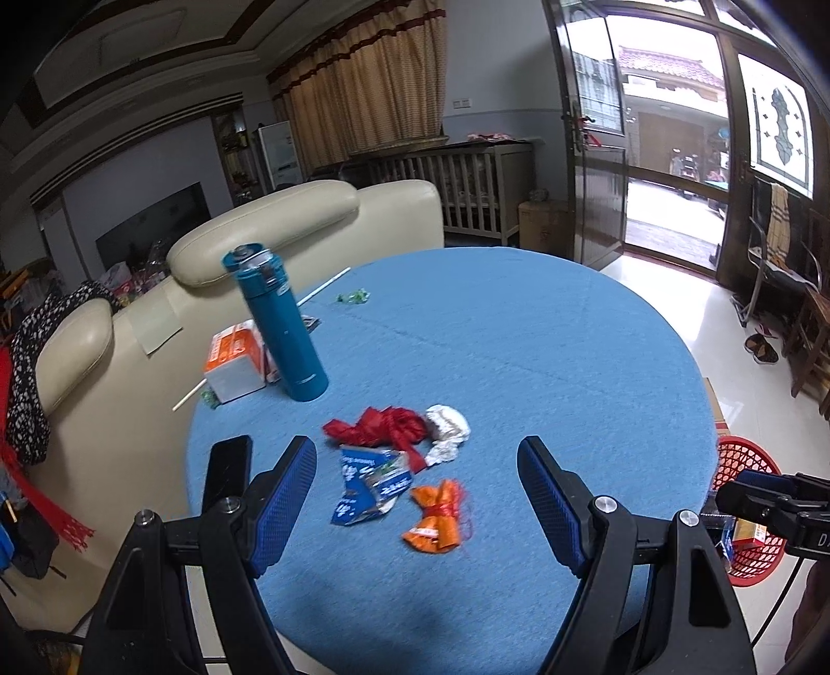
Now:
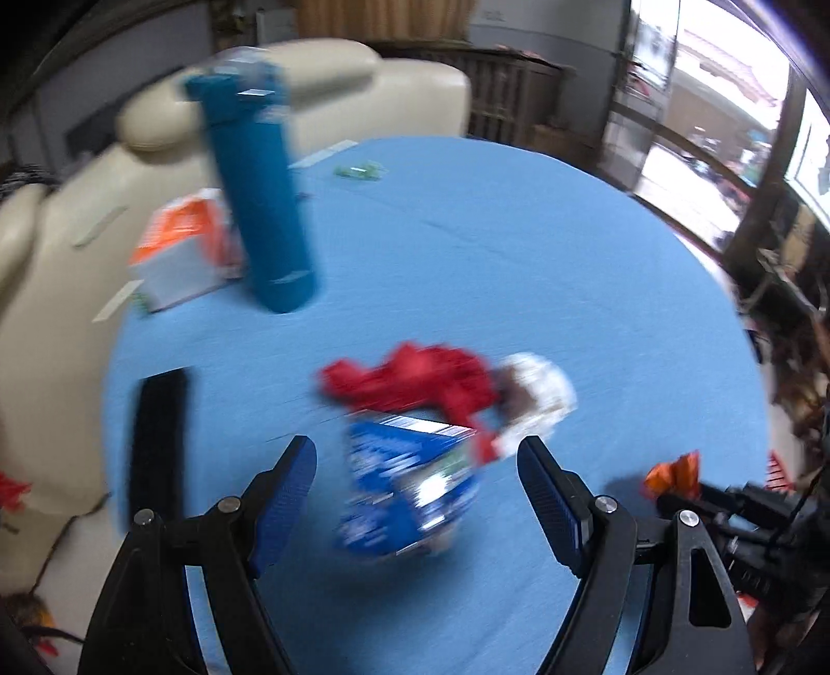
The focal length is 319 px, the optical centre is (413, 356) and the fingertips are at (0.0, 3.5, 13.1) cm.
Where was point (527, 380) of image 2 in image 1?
[433, 419]
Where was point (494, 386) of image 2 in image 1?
[422, 426]
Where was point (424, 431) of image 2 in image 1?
[377, 453]
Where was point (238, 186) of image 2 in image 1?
[268, 326]
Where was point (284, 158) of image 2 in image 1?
[295, 303]
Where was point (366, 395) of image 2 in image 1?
[347, 438]
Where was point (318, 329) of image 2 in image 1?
[325, 410]
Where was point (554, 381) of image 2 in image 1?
[449, 416]
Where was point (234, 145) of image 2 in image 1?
[262, 311]
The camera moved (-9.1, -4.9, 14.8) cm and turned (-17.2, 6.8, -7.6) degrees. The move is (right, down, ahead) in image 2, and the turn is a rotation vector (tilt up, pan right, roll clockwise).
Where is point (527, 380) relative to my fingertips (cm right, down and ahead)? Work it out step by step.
Match in image 1: (433, 419)
Lens distortion: small
With the camera's turn undone = (433, 419) rotated by (17.2, -6.8, 7.6) degrees = (393, 322)
Parallax in x = 393 - 527 = -134 px
Pixels from centre = 393 - 413 = -20 px
Depth = (focal length × move right - pixels from centre × move ahead) / parallax = (319 × (-9.1) - (-20) × 14.8) / (-134) = (-2902.9 - (-296)) / (-134) = -2606.9 / (-134) = 19.5 cm
Right of the camera ≈ 7.2 cm
Down from the camera ≈ 1.6 cm
From the fingertips = (right, down, depth) - fingertips = (7.2, 1.6, 19.5) - (0.0, 3.5, 13.1) = (7.2, -1.9, 6.4) cm
Between the fingers? no
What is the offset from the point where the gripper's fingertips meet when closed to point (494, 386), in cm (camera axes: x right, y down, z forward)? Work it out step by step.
Match in image 1: (422, 426)
Lens distortion: small
With the camera's turn undone = (422, 426) rotated by (17.2, -6.8, 7.6) degrees = (381, 327)
Parallax in x = 381 - 494 = -113 px
Pixels from centre = 381 - 413 = -32 px
Depth = (focal length × move right - pixels from centre × move ahead) / parallax = (319 × (-9.1) - (-32) × 14.8) / (-113) = (-2902.9 - (-473.6)) / (-113) = -2429.3 / (-113) = 21.5 cm
Right of the camera ≈ 5.6 cm
Down from the camera ≈ 2.1 cm
From the fingertips = (right, down, depth) - fingertips = (5.6, 2.1, 21.5) - (0.0, 3.5, 13.1) = (5.6, -1.4, 8.4) cm
Between the fingers? no
